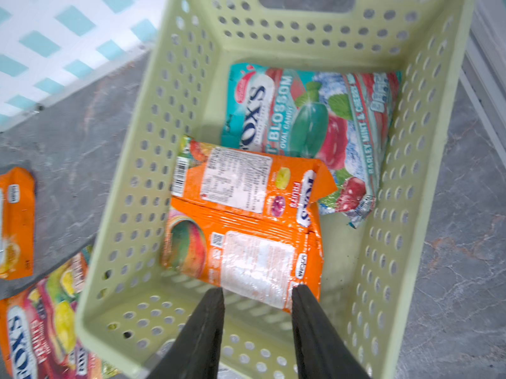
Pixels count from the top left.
Query: Is the strip of image to the left of the basket near (115, 196) wider than the strip to its right?
Result: no
Query: Does dragging the basket near (115, 196) rightward take it away from the middle of the image?
Result: no
